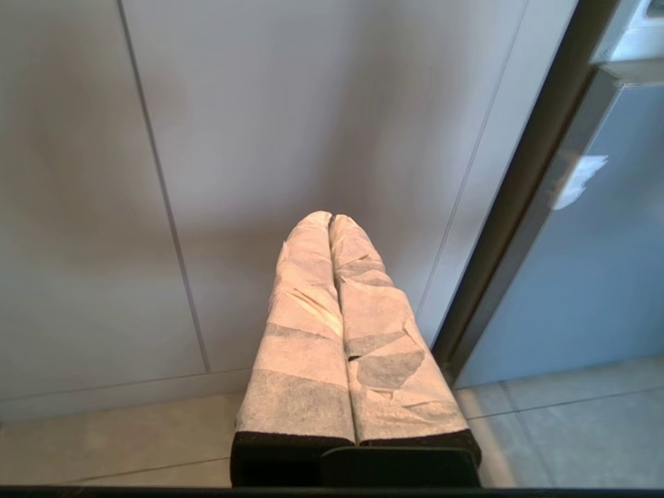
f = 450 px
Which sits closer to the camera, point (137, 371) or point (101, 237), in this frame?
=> Point (101, 237).
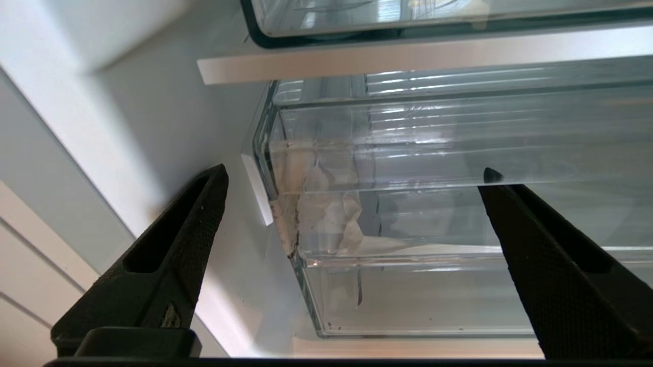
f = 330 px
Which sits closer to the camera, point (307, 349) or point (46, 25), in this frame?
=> Point (46, 25).
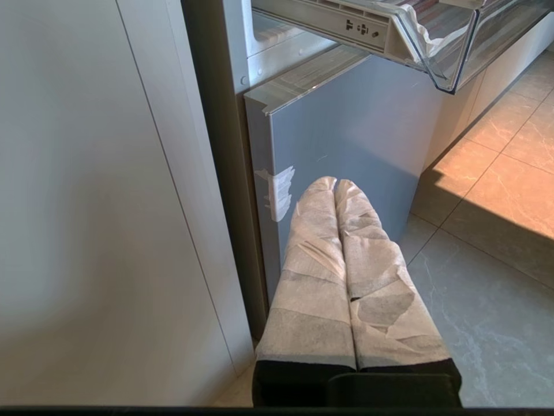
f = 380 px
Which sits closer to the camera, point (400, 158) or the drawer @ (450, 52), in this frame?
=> The drawer @ (450, 52).
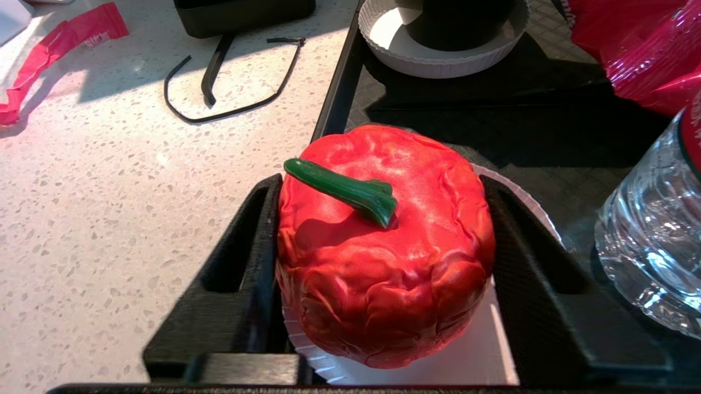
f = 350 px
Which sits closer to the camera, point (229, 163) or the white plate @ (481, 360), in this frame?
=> The white plate @ (481, 360).
